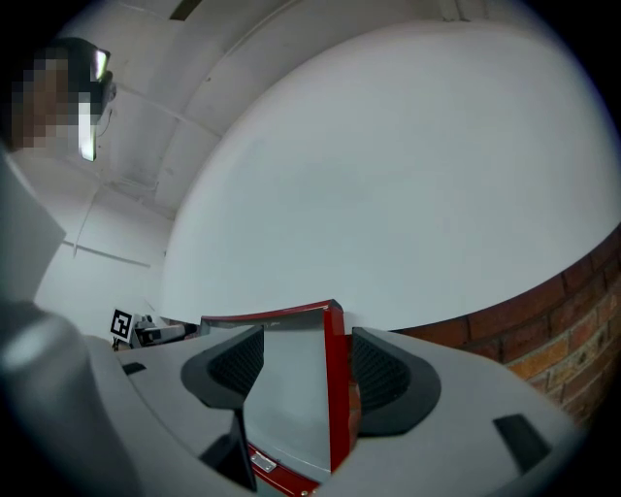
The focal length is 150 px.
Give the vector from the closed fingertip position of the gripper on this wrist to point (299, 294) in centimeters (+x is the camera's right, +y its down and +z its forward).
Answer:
(-0.7, 0.5, 7.9)

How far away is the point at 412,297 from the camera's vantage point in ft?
0.378

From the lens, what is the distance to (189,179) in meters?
1.568

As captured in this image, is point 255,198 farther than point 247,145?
No

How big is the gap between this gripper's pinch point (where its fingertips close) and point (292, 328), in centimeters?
7.3

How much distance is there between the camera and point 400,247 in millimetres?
133

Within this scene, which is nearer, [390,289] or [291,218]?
[390,289]

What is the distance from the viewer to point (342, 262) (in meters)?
0.164

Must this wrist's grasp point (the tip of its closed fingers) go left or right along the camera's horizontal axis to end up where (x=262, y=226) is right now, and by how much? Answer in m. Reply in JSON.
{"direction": "left", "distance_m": 0.084}

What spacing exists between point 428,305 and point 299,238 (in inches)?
6.78

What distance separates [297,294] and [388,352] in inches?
5.42

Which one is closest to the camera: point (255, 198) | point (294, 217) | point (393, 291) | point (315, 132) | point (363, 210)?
point (393, 291)

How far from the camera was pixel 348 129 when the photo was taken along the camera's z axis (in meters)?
0.210

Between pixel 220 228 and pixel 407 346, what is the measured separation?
0.483 metres

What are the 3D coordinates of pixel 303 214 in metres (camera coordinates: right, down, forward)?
(-0.011, -0.054, 0.217)

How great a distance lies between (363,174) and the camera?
0.573 ft

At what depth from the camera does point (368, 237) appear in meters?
0.154

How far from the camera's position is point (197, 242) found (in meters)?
0.547

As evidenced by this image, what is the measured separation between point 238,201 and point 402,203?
1.283 ft

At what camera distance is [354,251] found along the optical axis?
15.9cm

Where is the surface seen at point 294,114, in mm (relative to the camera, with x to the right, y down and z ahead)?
(-49, -417, 354)

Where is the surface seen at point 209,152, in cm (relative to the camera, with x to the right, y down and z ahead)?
(-118.8, -114.0, 133.3)

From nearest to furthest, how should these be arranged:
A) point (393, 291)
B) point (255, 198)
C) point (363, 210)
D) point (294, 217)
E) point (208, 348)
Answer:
point (208, 348) < point (393, 291) < point (363, 210) < point (294, 217) < point (255, 198)

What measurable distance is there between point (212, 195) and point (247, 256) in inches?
21.45

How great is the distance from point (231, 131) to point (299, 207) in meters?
1.416

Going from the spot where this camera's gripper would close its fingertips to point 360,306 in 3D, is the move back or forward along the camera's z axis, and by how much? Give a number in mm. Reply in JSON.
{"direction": "forward", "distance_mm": 34}

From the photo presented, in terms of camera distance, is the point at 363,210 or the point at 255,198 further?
the point at 255,198
